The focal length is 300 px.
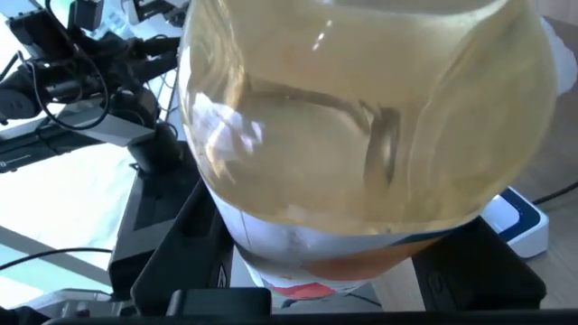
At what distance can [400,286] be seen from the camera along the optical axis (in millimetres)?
367

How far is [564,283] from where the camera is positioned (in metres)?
0.298

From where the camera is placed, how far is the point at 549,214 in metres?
0.343

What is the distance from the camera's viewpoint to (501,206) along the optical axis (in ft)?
1.017

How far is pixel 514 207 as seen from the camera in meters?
0.303

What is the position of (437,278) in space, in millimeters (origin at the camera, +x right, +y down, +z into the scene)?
(41, 32, 80)

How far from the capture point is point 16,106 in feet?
1.431

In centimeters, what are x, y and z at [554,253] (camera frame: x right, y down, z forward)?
(29.2, 10.0, 31.7)

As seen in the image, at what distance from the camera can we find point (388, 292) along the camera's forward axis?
370mm

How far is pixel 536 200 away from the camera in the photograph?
357 mm

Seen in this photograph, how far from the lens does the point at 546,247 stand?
32.2 centimetres

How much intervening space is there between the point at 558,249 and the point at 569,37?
366 millimetres

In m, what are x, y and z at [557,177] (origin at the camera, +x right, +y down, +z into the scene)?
(0.341, 0.020, 0.366)
